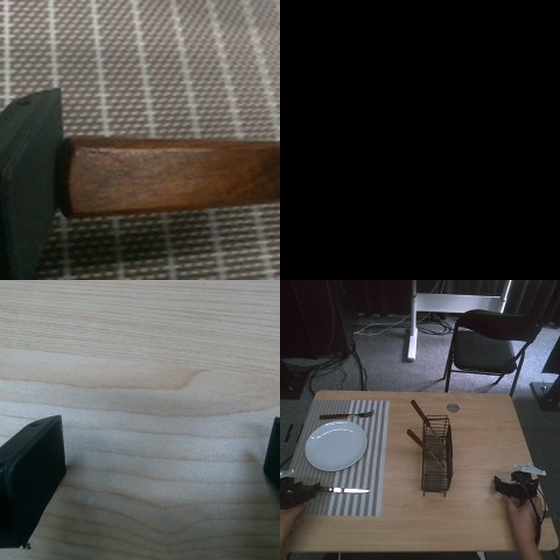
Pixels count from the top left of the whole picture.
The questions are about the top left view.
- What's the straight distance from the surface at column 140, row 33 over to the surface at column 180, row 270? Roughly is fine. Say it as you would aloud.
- seven centimetres
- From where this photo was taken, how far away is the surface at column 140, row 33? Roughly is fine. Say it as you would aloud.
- thirteen centimetres
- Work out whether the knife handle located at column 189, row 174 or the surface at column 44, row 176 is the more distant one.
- the knife handle located at column 189, row 174
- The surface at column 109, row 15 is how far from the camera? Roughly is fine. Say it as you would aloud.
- thirteen centimetres
